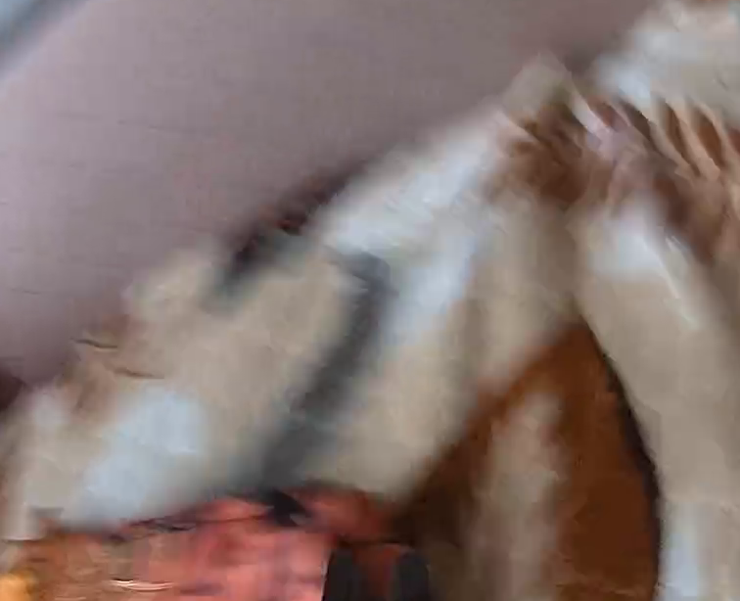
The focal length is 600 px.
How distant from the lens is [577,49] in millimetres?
337

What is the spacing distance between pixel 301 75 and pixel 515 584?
29.4cm

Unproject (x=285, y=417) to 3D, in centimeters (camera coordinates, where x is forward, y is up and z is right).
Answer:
(23.2, -4.6, -3.3)

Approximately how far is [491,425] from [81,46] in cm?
33.8

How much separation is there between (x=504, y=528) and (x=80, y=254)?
0.329 m

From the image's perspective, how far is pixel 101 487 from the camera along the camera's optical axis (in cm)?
26.1

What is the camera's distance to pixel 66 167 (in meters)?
0.351

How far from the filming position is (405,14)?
32.7 centimetres

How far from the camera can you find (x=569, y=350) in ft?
0.619

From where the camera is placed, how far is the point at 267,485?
0.699 feet

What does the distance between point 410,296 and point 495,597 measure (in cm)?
12.2

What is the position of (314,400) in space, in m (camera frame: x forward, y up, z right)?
(0.230, -0.039, -0.021)

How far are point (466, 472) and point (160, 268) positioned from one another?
263mm

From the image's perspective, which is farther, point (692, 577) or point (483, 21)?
point (483, 21)

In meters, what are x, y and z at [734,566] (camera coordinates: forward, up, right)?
(0.124, -0.064, 0.096)

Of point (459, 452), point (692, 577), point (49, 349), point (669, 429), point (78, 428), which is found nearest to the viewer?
point (692, 577)

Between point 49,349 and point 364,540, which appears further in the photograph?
point 49,349

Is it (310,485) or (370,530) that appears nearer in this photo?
(370,530)

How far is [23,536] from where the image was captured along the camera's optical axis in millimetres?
269

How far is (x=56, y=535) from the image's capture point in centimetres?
25.0

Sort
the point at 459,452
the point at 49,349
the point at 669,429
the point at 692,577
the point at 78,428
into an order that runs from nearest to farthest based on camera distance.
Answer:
the point at 692,577
the point at 669,429
the point at 459,452
the point at 78,428
the point at 49,349

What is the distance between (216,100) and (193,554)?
25.9 centimetres

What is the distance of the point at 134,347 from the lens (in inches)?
12.77
